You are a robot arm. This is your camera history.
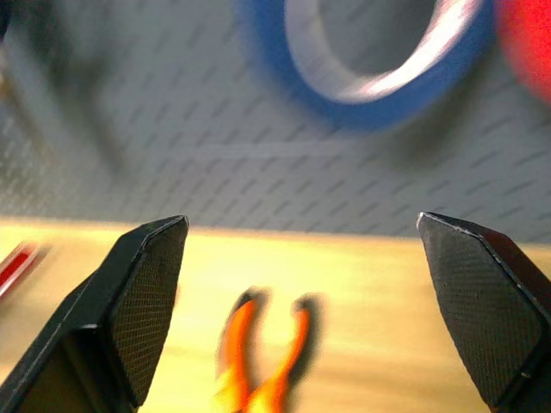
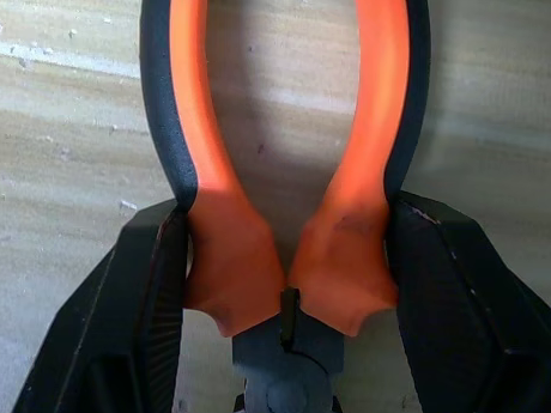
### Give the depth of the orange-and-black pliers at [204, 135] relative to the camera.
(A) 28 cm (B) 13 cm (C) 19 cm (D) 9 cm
D

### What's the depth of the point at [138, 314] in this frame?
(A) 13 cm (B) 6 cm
B

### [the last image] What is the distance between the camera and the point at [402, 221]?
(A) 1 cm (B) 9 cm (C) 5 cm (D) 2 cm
B

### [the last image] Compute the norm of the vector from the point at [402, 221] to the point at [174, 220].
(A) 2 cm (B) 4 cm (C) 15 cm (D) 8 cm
B

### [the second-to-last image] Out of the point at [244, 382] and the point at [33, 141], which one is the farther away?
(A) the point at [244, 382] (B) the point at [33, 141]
B

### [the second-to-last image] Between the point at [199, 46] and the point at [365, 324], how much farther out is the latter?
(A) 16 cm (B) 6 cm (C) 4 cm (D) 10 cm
C

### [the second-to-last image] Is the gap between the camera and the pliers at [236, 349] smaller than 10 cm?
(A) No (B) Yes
A

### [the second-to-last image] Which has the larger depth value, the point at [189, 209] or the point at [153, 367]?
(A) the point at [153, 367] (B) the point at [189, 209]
B

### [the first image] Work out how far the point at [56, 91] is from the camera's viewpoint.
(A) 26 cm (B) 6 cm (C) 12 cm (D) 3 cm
A

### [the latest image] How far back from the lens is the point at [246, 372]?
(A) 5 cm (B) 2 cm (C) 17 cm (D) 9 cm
D

